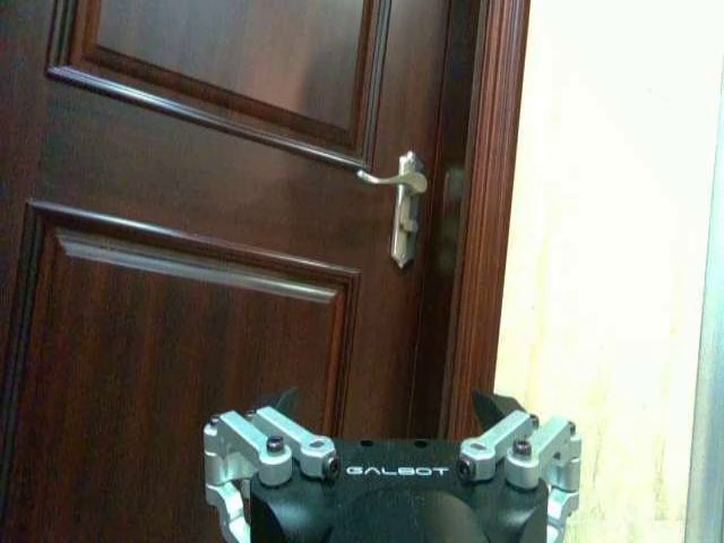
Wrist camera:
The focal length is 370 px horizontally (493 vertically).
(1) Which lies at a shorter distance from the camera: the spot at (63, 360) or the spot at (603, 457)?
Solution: spot at (63, 360)
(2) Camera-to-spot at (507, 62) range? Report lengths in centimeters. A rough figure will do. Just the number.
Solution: 57
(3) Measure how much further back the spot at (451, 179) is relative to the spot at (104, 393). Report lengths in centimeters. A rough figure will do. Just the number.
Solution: 12
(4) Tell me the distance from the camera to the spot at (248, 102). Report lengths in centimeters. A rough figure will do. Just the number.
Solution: 55
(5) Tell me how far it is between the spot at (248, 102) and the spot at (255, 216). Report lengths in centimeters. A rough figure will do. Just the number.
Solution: 13
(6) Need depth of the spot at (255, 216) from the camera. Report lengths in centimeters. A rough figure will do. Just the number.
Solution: 55
